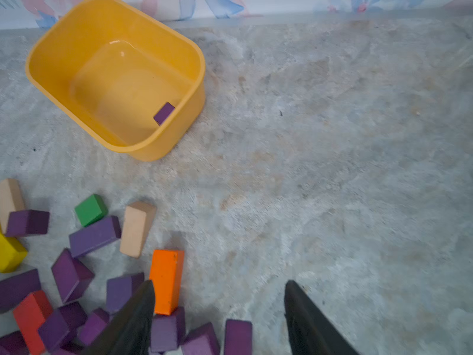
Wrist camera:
Q: Looking at the image, is the red block seen at (34, 309) situated on the gripper's left or right?
A: left
Q: The small purple brick seen at (101, 233), left or right of the fingertips, and how much (cm)? Digits only. Positive means right.
A: -15.4
Q: Tool tip moves 7cm along its heading. Still short of the small purple brick seen at (101, 233) afterwards? (Y/N)
A: Y
